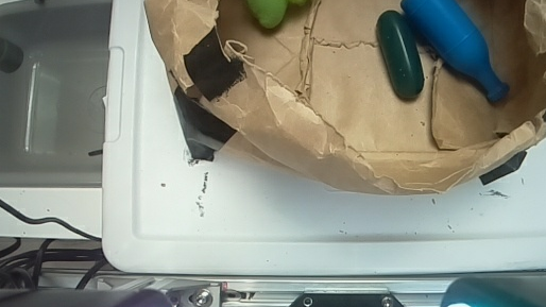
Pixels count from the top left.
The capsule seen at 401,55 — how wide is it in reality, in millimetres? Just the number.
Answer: 27
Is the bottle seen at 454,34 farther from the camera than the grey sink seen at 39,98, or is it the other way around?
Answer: grey sink
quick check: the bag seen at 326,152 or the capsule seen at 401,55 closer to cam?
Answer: bag
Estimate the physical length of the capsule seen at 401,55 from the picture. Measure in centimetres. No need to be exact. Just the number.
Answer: 7
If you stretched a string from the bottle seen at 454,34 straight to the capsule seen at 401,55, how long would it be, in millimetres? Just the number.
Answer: 42
